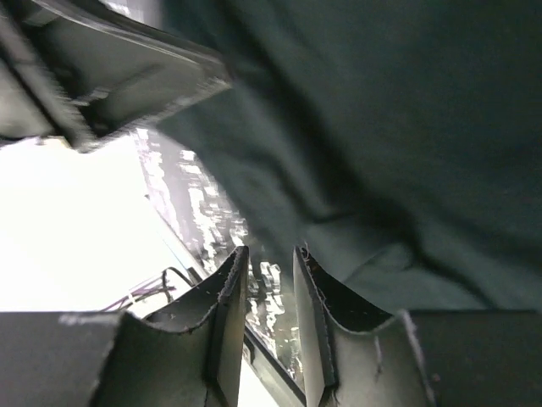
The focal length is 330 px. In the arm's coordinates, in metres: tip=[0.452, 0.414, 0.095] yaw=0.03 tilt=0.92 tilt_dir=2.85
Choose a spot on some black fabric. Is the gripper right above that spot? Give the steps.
Black fabric: at (373, 137)
Going straight down, the gripper lands at: (363, 199)
Error right in the picture ≈ 0.002 m
Error up in the picture ≈ 0.037 m
Picture right, in the arm's axes = (cos(yaw), sin(yaw)) = (cos(0.03), sin(0.03)) = (1.000, 0.030)
Picture up, in the arm's axes = (-sin(yaw), cos(yaw)) = (-0.030, 1.000)
Move = error right × picture right + error up × picture up = 0.002 × (1.000, 0.030) + 0.037 × (-0.030, 1.000) = (0.001, 0.037) m
New position = tip + move = (0.452, 0.414) + (0.001, 0.037) = (0.453, 0.451) m
Length of the move = √(0.001² + 0.037²) = 0.037 m
Lined up (within 0.02 m)? 0.037 ≥ 0.02, so no
